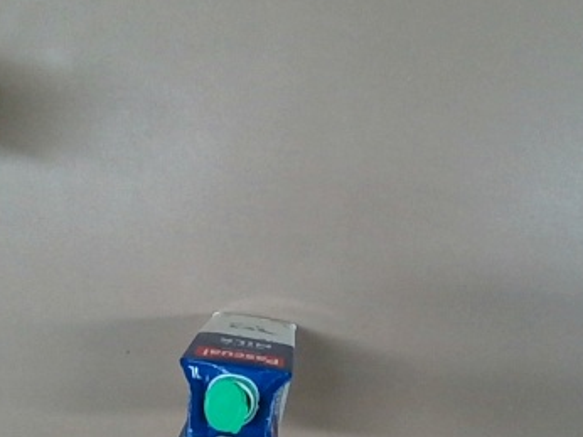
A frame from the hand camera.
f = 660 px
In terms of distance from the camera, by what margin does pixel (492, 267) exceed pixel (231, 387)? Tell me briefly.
Roughly 0.206 meters farther from the camera.
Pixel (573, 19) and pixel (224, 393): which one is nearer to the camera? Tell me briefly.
Pixel (224, 393) sits closer.
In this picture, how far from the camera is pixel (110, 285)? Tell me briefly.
Close to 0.589 meters.
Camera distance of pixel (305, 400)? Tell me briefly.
Depth: 0.588 meters.
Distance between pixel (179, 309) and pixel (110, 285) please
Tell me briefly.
It's about 0.066 meters.
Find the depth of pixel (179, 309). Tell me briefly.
Somewhere near 0.589 meters.
